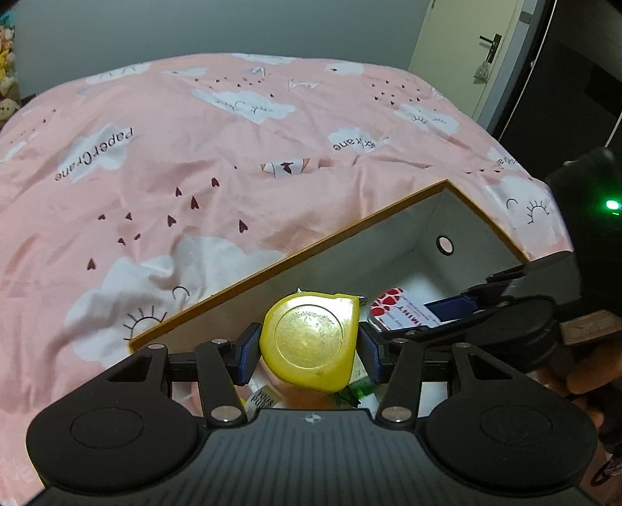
Which one is more distant from the lens: the pink quilt @ (194, 155) or the yellow tape measure @ (310, 341)? Answer in JSON.
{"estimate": "pink quilt"}
Does the point at (227, 229) or the point at (349, 144) sit farther from the camera? Answer in JSON.
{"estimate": "point at (349, 144)"}
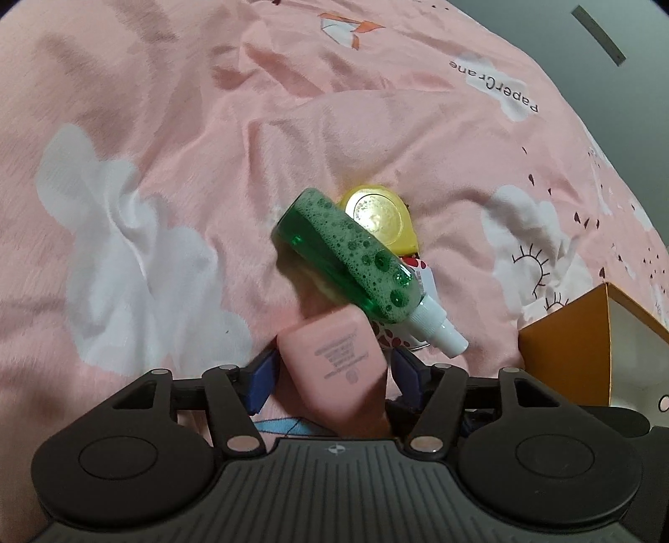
Which one is more distant from the lens: the point at (532, 276) or the pink bottle @ (335, 372)? Answer in JSON.
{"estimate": "point at (532, 276)"}
Does the point at (438, 82) or the point at (509, 234) sit farther from the camera? Answer in JSON.
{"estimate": "point at (438, 82)"}
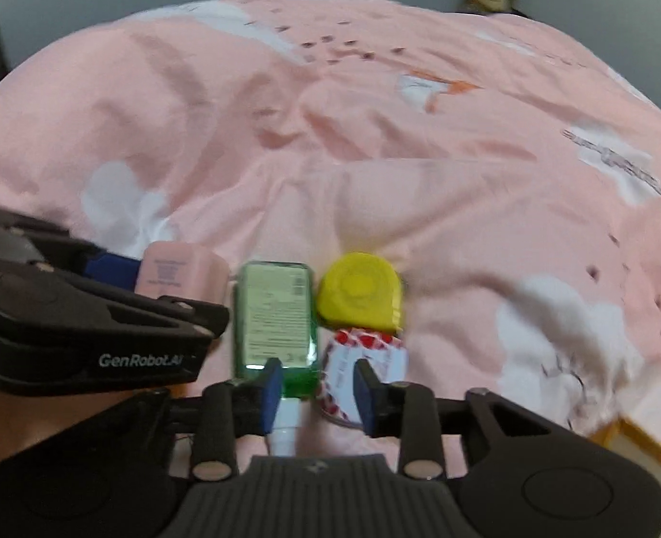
Which one is more distant from the lens: the point at (555, 25) or the green bottle @ (277, 323)? Answer in JSON.
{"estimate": "point at (555, 25)"}
Does the point at (469, 362) or the point at (279, 85) sit farther from the camera? Answer in JSON.
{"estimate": "point at (279, 85)"}
